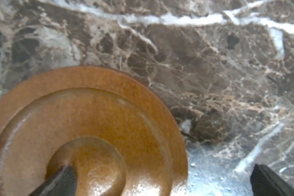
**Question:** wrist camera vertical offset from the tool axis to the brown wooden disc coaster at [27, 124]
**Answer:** up 27 mm

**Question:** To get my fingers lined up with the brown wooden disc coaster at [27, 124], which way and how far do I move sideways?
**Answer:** left 68 mm

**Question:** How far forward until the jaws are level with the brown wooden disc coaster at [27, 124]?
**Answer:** 6 mm

